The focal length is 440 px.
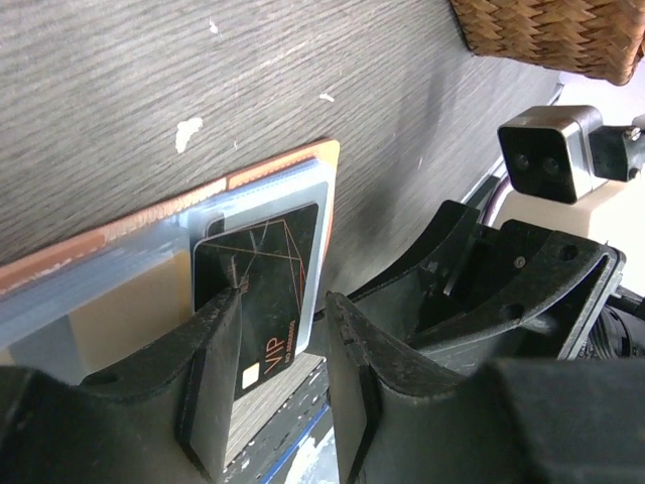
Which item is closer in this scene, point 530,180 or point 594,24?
point 594,24

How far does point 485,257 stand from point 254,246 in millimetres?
144

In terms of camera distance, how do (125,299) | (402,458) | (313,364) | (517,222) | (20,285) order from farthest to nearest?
(313,364)
(517,222)
(125,299)
(20,285)
(402,458)

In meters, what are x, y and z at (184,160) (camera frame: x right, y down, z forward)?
(-0.038, -0.023, 0.119)

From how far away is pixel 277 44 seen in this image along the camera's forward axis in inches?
5.09

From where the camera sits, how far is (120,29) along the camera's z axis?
8.9cm

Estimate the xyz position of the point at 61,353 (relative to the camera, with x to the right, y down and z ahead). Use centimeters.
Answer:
(-6.8, 2.9, 10.7)

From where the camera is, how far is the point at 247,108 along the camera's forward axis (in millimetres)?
130

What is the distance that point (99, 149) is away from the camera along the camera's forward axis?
0.096 meters

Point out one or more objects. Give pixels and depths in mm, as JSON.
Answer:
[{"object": "tan-gold card", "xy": [122, 313], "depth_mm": 118}, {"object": "black VIP credit card", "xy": [262, 283], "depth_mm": 160}]

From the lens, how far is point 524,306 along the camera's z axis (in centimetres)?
17.9

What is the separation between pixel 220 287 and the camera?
0.144 meters

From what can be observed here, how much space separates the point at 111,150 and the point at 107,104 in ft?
0.036

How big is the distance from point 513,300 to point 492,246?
0.060 meters

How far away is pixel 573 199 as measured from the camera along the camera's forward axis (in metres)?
0.214

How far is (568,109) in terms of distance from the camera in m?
0.212

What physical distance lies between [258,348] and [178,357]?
0.091 m

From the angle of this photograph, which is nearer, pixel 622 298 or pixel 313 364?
pixel 313 364
